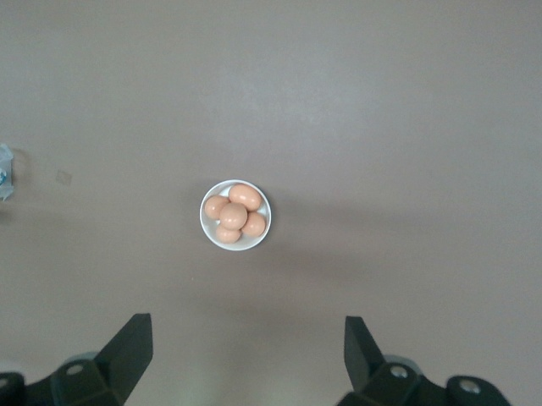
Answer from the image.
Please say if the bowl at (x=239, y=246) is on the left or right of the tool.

left

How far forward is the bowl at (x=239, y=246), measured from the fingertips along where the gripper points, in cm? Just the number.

38.8

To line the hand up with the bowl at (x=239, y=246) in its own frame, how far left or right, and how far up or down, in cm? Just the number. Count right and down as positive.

-4.3, 5.7

